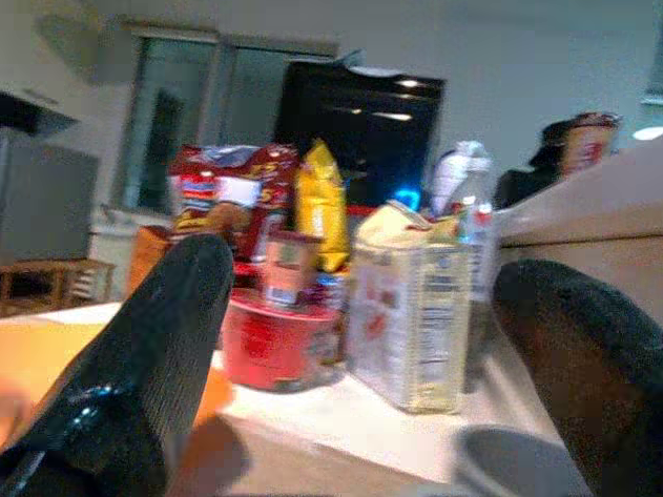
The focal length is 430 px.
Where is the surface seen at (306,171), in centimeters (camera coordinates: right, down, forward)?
(-3.5, -10.7, 59.1)

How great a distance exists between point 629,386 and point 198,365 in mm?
69

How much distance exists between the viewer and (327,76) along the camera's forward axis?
0.75 metres

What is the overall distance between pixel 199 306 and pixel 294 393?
39.5 cm

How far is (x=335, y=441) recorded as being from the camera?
1.160 feet

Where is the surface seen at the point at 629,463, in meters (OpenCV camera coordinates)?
(0.046, 0.033, 0.065)

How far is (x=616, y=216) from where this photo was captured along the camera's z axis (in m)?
0.22

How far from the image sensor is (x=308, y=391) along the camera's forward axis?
0.46 m

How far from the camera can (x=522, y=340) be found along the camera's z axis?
9.4cm

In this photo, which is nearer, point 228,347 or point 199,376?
point 199,376

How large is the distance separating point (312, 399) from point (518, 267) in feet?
1.24

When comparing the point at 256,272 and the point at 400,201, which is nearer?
the point at 256,272

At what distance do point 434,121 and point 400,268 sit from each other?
1.238ft

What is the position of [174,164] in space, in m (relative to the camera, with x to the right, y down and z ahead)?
(-0.232, -0.125, 0.629)

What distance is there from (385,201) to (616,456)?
656 millimetres

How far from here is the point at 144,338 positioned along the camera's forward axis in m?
0.06

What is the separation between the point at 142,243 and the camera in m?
0.63

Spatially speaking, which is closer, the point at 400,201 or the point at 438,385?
the point at 438,385

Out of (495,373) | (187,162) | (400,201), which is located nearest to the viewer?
(495,373)

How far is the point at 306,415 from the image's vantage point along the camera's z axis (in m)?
0.40

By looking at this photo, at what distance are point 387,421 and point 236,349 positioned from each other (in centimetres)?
16.7

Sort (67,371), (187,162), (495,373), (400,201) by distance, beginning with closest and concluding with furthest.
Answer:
(67,371), (495,373), (187,162), (400,201)

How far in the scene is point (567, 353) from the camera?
0.08m
